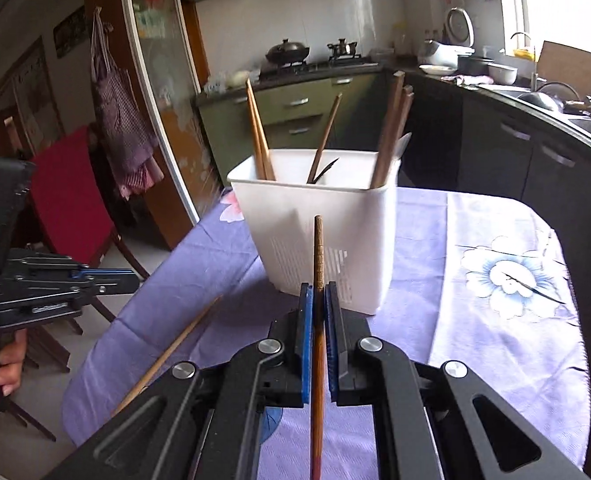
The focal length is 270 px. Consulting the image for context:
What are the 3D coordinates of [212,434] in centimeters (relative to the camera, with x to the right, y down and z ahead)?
(-2.0, 4.5, 5.0)

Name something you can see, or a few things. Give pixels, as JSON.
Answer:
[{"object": "dark brown chopstick", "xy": [318, 254]}]

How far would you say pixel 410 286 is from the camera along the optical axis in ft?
0.982

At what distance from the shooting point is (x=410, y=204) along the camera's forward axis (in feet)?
1.373

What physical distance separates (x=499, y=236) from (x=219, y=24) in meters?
2.386

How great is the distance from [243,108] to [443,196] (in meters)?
1.578

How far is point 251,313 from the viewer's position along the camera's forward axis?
319 millimetres

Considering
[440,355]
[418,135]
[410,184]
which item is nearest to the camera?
[440,355]

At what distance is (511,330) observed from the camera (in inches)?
8.43

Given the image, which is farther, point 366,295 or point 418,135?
point 418,135

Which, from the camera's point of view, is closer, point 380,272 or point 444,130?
point 380,272

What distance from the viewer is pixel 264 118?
5.288ft

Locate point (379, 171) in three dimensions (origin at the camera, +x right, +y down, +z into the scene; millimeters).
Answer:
(55, -45, 170)

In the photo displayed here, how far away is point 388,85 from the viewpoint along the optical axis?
154.9cm

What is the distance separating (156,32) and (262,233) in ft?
5.235

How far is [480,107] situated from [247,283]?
0.975 meters

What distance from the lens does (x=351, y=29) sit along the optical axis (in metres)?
1.748

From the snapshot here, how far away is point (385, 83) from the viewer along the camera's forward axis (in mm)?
1563
